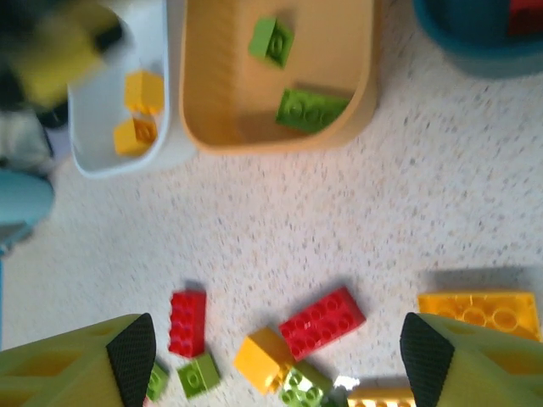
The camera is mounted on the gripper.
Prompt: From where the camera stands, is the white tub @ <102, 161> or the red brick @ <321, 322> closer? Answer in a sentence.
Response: Between the white tub @ <102, 161> and the red brick @ <321, 322>, the one closer to the camera is the red brick.

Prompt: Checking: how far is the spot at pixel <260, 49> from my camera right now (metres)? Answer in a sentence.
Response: From where the picture was taken, the spot at pixel <260, 49> is about 0.280 m away.

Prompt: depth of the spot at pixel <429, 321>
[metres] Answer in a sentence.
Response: In this image, the depth of the spot at pixel <429, 321> is roughly 0.081 m.

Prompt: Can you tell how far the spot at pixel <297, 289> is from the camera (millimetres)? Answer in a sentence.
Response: In this image, the depth of the spot at pixel <297, 289> is roughly 290 mm.

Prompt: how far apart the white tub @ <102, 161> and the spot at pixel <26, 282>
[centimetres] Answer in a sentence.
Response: The actual distance between the white tub @ <102, 161> and the spot at pixel <26, 282> is close to 33.1 cm.

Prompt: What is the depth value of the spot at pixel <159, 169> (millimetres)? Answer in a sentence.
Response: Looking through the camera, the spot at pixel <159, 169> is about 359 mm away.

